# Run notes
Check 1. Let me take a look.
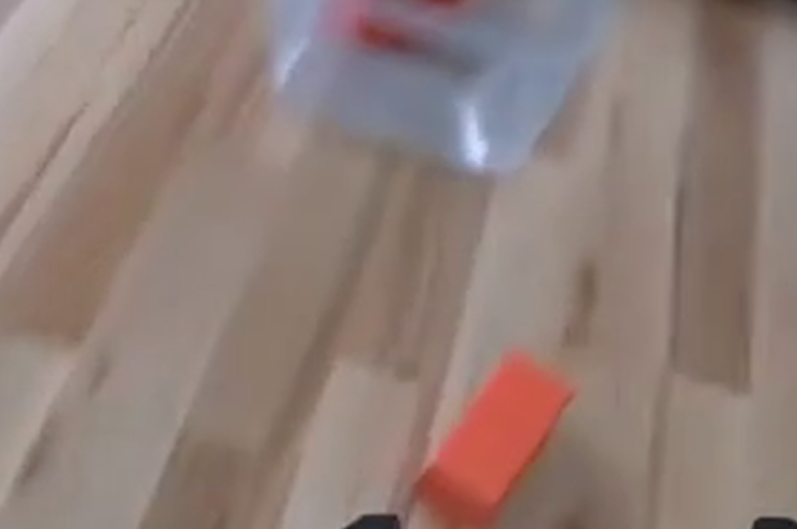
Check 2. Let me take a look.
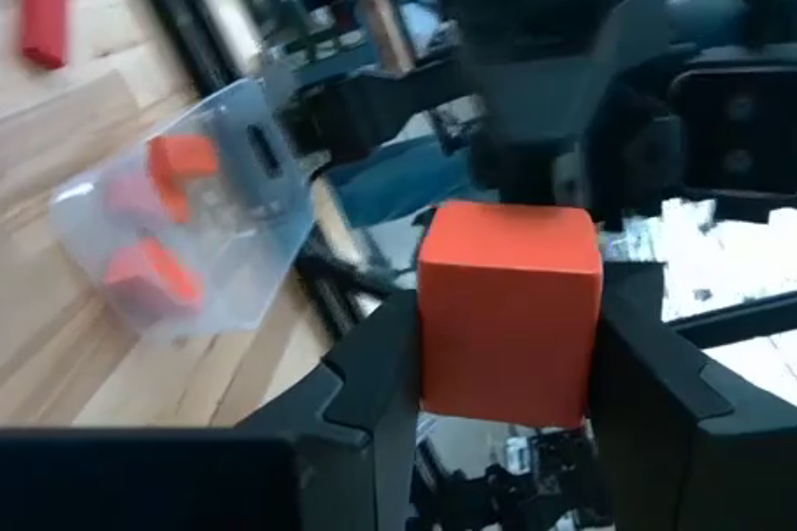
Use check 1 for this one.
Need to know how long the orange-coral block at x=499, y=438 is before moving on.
0.069 m.
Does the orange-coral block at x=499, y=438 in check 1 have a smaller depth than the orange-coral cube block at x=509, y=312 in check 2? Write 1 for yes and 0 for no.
0
